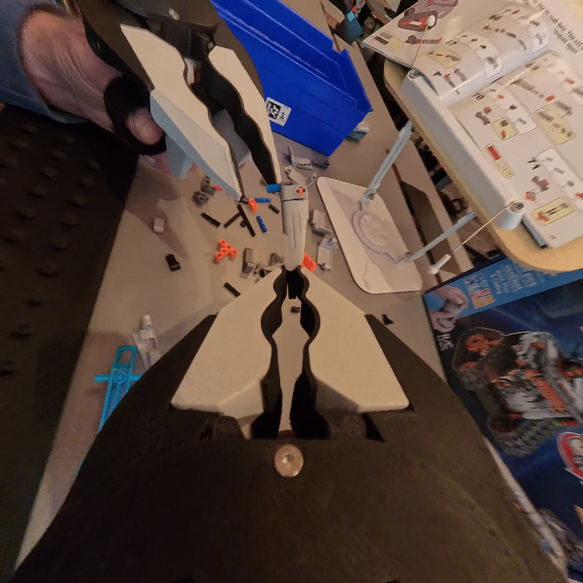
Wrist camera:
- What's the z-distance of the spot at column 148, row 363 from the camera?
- Around 19.0 centimeters
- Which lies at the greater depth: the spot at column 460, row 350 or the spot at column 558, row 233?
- The spot at column 460, row 350
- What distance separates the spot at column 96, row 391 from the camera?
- Around 16.9 centimeters
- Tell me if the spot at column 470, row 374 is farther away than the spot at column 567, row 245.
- Yes
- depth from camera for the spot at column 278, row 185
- Around 14.7 centimeters
